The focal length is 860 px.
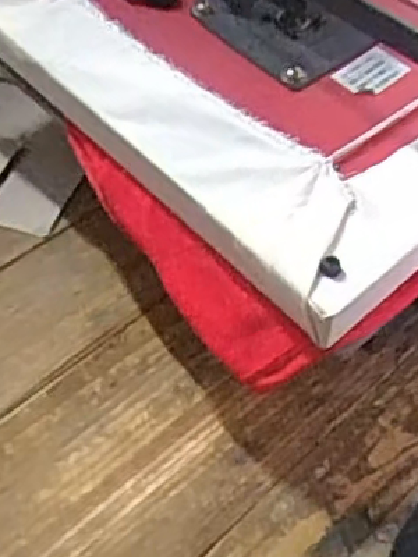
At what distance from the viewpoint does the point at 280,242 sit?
592mm

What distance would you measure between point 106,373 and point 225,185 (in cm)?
20.9

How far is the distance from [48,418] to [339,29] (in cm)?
40.3

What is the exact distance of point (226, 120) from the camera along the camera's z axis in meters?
0.666

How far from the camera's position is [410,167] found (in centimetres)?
64.0

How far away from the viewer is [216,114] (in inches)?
26.26

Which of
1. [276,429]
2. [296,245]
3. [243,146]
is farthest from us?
[276,429]

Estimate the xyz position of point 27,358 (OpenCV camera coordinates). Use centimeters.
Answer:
(-15.1, 6.5, 74.8)

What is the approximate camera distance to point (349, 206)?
61.1 cm

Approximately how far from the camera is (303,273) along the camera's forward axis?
0.581 metres

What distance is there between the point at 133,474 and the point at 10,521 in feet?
0.307

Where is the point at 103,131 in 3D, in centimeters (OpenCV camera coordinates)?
(-8.2, -11.5, 67.2)

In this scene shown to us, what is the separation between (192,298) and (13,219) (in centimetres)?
24.9

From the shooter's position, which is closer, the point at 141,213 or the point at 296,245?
the point at 296,245

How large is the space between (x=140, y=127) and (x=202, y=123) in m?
0.049

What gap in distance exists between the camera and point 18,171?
856 millimetres

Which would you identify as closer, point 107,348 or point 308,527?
point 308,527

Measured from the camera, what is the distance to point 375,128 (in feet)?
2.154

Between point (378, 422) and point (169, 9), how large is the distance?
0.398 m

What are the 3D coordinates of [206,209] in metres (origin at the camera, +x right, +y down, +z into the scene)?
(-0.001, -0.050, 0.620)

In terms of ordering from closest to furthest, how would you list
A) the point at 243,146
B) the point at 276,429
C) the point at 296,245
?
the point at 296,245 → the point at 243,146 → the point at 276,429

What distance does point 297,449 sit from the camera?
70.8 centimetres

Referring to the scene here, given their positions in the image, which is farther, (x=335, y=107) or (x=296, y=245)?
(x=335, y=107)
